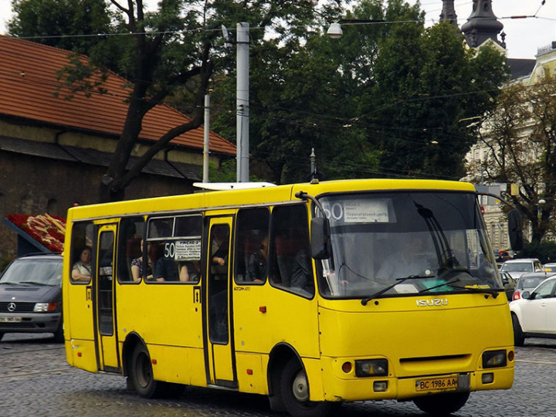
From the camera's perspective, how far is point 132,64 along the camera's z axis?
4231cm

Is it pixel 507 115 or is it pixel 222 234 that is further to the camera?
pixel 507 115

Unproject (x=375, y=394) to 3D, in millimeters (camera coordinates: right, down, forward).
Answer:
(875, 1664, 9828)

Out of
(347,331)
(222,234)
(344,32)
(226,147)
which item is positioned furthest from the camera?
(344,32)

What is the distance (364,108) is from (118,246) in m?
53.0

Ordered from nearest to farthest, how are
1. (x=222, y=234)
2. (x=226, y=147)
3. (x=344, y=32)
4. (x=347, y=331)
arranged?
(x=347, y=331), (x=222, y=234), (x=226, y=147), (x=344, y=32)

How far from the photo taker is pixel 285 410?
11.0m

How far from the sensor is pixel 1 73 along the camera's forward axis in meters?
48.6

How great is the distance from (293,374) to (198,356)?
6.13 ft

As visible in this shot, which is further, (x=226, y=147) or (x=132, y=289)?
(x=226, y=147)

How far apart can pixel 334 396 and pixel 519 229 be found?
248 centimetres

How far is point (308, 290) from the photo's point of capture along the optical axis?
1040cm

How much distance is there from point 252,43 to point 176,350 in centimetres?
2771

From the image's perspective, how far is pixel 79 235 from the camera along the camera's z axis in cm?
1541

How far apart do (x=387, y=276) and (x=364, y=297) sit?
36 centimetres

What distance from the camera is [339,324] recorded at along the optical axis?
9.87 metres

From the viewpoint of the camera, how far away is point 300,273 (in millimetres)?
10592

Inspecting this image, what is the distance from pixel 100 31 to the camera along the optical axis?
43.7m

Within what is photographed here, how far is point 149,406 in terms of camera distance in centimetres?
1256

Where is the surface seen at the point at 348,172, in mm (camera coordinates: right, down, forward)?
(4377, -2225, 68016)

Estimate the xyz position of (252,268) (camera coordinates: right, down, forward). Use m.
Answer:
(-0.26, 0.62, 11.41)

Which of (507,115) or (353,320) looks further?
(507,115)

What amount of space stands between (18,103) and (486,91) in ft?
95.3
